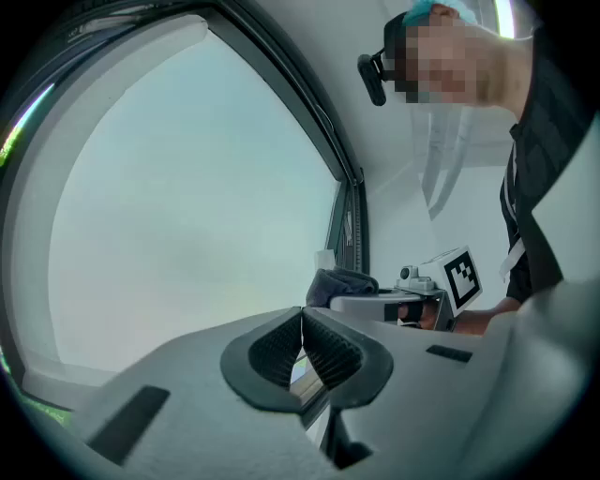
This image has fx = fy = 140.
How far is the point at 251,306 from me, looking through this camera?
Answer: About 0.310 m
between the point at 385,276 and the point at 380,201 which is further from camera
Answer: The point at 380,201
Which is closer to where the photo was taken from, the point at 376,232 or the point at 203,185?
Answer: The point at 203,185
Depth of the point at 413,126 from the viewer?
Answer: About 0.389 m
